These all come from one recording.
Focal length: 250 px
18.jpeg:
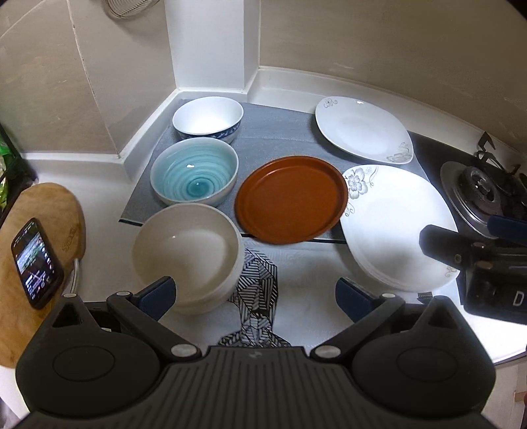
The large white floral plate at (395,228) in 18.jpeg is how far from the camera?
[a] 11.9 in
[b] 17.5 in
a
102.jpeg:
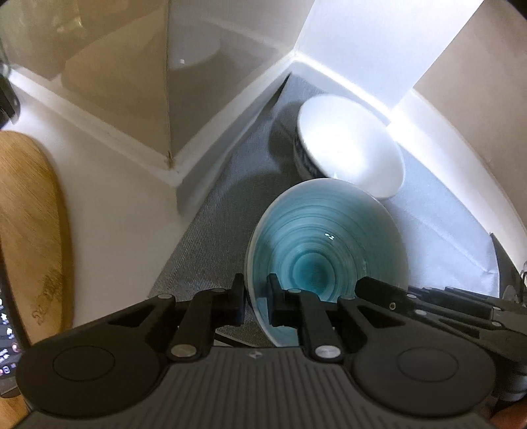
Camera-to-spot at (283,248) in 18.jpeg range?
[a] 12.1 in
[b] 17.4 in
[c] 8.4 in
a
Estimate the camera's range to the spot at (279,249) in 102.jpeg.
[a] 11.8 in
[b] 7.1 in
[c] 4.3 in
b
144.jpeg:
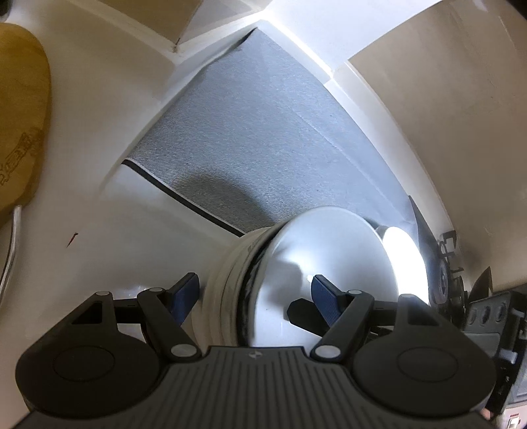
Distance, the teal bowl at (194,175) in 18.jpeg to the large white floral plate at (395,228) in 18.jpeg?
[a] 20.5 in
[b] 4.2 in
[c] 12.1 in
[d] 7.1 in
c
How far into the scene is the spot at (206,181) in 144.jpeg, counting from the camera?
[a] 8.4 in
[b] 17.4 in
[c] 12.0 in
a
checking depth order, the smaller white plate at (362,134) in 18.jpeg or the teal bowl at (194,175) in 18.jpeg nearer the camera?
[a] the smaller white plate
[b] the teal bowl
b
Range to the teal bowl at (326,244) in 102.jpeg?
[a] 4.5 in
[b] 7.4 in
b
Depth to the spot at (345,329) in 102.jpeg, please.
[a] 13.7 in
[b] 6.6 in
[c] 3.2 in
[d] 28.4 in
c
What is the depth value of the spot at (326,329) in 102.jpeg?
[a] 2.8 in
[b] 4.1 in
a
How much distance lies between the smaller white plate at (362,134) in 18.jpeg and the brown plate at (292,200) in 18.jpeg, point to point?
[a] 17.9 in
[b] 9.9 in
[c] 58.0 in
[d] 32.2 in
b
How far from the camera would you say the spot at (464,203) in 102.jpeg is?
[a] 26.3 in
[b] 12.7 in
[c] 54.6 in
b
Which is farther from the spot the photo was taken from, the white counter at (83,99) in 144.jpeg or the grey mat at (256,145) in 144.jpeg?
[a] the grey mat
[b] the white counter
a
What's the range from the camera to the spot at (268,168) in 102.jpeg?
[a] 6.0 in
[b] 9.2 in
b
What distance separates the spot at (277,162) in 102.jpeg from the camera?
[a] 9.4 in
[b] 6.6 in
a
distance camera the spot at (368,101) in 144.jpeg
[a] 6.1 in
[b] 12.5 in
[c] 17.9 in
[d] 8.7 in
c
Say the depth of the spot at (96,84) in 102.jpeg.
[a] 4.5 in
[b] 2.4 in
a
